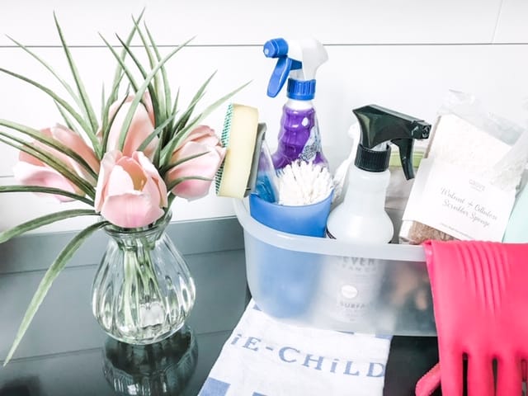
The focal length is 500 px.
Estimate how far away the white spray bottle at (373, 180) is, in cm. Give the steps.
Edges: (393, 110), (361, 243)
Real size parallel to the image plane ≈ 14.6 cm
Size in pixels = √((393 - 361)² + (243 - 110)²) = 137 px
Distance from the camera = focal length · real size / size in pixels = 500 · 14.6 / 137 = 53.3 cm
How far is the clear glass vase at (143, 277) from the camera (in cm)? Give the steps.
Edges: (169, 211), (168, 337)
Real size parallel to the image plane ≈ 13.4 cm
Size in pixels = √((169 - 168)² + (337 - 211)²) = 126 px
Distance from the camera = focal length · real size / size in pixels = 500 · 13.4 / 126 = 53.2 cm
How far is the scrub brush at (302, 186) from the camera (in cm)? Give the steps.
Edges: (278, 183), (333, 183)
Real size parallel to the image plane ≈ 6.3 cm
Size in pixels = 333 - 278 = 55 px
Distance from the camera = focal length · real size / size in pixels = 500 · 6.3 / 55 = 57.3 cm
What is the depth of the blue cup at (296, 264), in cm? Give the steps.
Edges: (290, 206), (285, 318)
Real size parallel to the image plane ≈ 12.7 cm
Size in pixels = √((290 - 285)² + (318 - 206)²) = 112 px
Distance from the camera = focal length · real size / size in pixels = 500 · 12.7 / 112 = 56.7 cm
